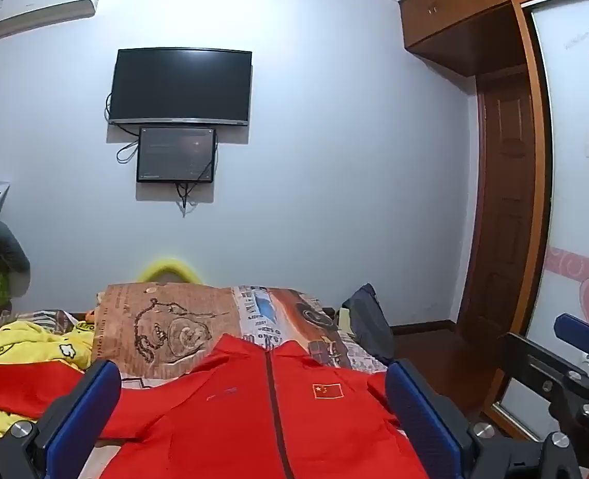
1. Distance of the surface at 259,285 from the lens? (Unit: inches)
71 inches
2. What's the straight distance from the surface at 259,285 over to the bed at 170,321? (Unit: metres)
1.03 metres
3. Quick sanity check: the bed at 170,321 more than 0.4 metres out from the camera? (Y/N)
Y
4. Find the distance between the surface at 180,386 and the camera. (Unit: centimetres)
61 centimetres
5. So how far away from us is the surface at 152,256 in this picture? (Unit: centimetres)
158 centimetres
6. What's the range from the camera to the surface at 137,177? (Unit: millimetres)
1426 millimetres
